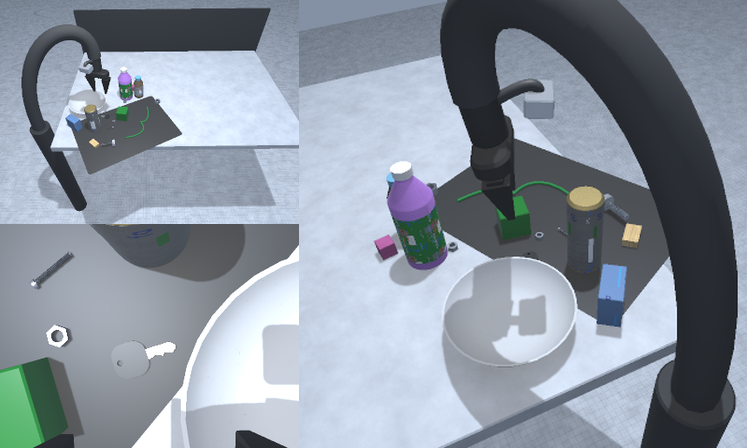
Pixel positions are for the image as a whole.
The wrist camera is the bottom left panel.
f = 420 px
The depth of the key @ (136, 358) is 28.0 centimetres.
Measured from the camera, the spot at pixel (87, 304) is 28.4 centimetres away.
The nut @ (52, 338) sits 28.2 centimetres from the camera.
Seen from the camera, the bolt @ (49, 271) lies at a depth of 28.1 centimetres.
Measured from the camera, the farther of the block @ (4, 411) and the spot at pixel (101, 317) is the spot at pixel (101, 317).
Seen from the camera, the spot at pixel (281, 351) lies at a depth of 27.2 centimetres.
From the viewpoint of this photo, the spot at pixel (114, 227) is 15.5 centimetres away.
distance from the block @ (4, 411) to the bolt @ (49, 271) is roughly 9.6 centimetres
